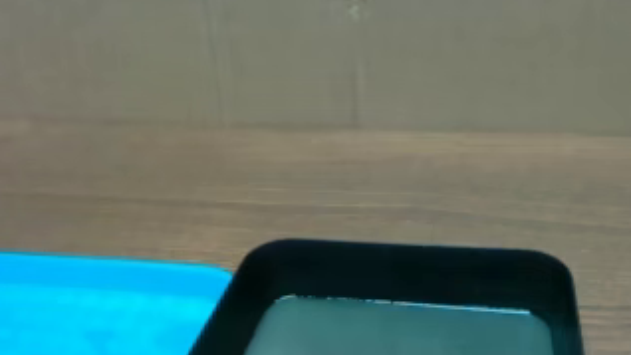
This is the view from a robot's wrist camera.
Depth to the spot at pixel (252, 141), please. 647 millimeters.
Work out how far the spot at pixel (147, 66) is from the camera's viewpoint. 689 millimeters.
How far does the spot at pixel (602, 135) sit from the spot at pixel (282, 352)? 382 millimeters.
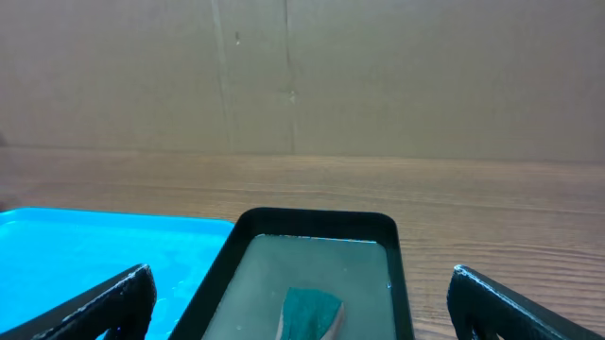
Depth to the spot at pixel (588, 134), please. 527 millimeters.
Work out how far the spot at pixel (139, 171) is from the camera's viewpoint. 621 millimeters.
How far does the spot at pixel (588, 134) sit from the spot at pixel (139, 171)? 835 millimeters.
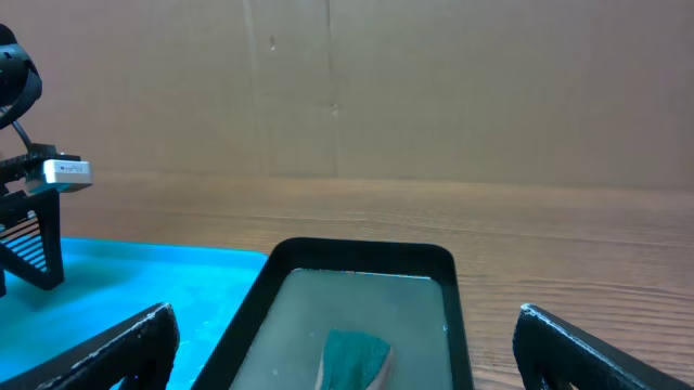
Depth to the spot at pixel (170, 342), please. 92 millimeters.
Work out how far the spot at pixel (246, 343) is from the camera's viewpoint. 304 millimeters.
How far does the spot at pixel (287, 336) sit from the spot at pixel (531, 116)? 482 millimeters.
